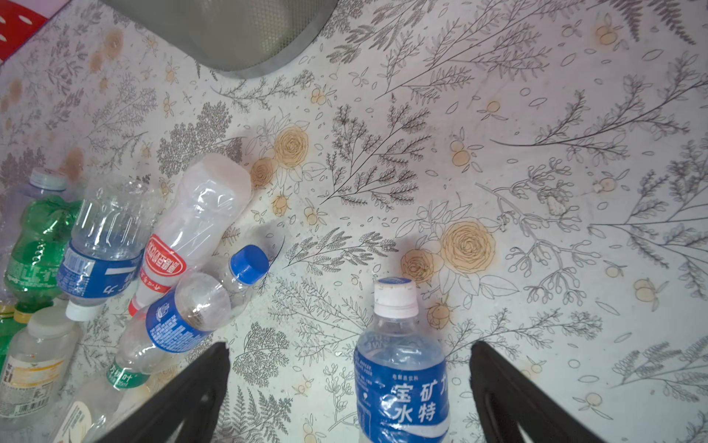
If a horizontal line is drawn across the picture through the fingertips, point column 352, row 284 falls above it.
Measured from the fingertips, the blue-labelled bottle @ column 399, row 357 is 0.078 m away.
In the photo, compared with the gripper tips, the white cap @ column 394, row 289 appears higher.
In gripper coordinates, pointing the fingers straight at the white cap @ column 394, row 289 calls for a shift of 0.032 m right and 0.031 m down.
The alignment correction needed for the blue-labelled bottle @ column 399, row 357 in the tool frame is 0.033 m right and 0.058 m down.
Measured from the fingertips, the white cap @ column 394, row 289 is 0.081 m away.
